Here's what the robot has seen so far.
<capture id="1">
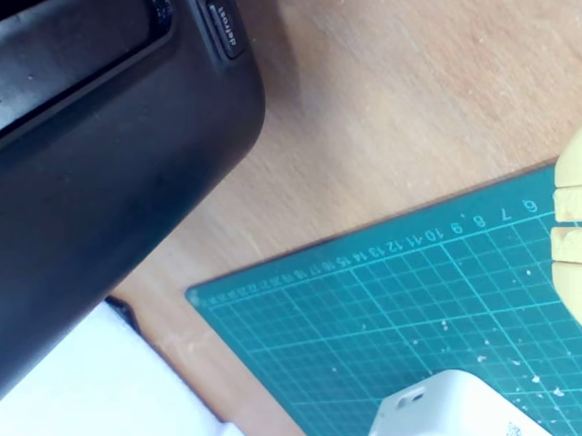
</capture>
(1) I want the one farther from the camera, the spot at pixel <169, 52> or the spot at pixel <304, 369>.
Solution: The spot at pixel <304, 369>.
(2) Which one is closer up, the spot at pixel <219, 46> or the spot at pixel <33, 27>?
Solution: The spot at pixel <33, 27>.
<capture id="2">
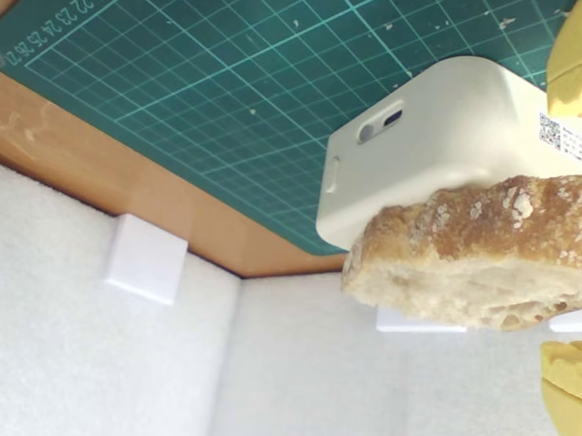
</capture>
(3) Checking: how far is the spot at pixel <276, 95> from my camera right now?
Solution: 281 millimetres.
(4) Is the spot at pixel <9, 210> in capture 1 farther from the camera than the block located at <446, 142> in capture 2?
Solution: No.
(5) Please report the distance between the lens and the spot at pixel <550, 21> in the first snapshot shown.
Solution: 238 millimetres.
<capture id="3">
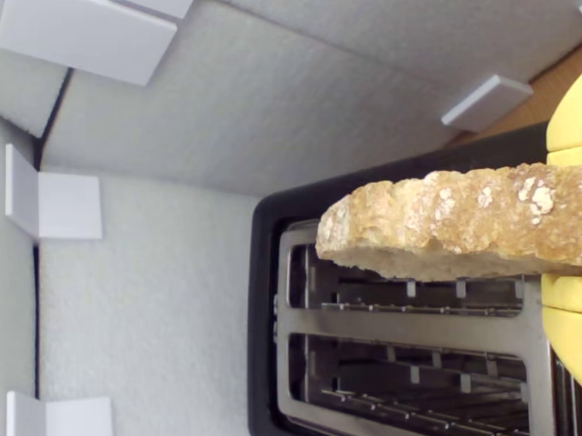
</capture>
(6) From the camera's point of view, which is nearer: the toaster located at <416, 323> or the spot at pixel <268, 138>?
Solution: The toaster located at <416, 323>.
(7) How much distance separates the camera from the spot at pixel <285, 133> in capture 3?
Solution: 622 millimetres.
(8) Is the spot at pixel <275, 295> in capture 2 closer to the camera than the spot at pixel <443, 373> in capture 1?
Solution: No.
